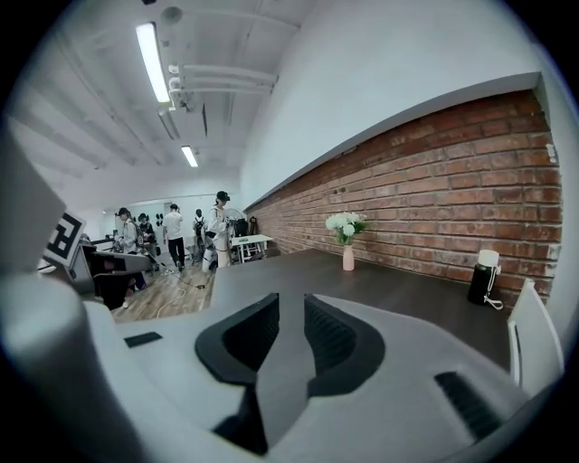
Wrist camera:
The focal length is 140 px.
Measured from the camera, point (272, 212) is 2.09 m away.
Point (307, 186) and point (255, 289) differ in depth, and the closer of them is point (255, 289).
The range from the camera to point (190, 267) is 3.06 m.
Point (241, 160) lies at roughly 4.00 m from the camera.
The distance from the camera to point (368, 237) comes out to 0.71 m.
A straight line from point (241, 160) to point (368, 237) would be 4.45 m long.
The range from the camera to point (268, 118) is 1.53 m.
